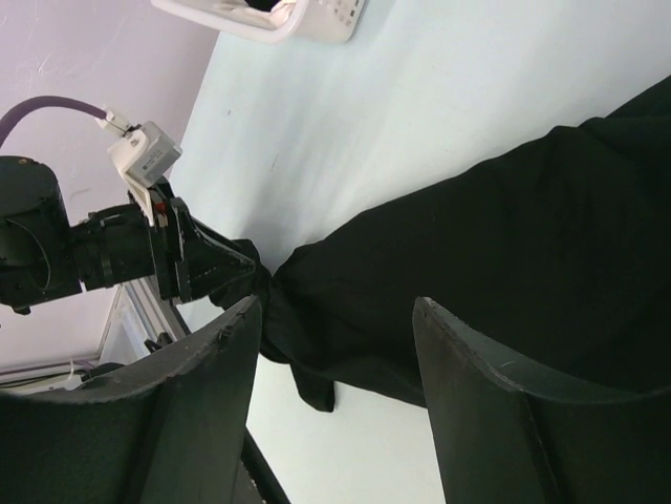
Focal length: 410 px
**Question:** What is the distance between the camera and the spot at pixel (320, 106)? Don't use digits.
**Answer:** four hundred seventy-eight millimetres

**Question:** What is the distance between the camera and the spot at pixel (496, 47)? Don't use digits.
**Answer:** three hundred forty millimetres

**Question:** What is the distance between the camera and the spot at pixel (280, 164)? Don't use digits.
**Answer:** five hundred twenty-two millimetres

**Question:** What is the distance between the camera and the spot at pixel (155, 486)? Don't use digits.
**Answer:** sixty-nine millimetres

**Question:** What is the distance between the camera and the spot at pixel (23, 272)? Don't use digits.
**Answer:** three hundred millimetres

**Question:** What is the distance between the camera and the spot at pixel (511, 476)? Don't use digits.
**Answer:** sixty-seven millimetres

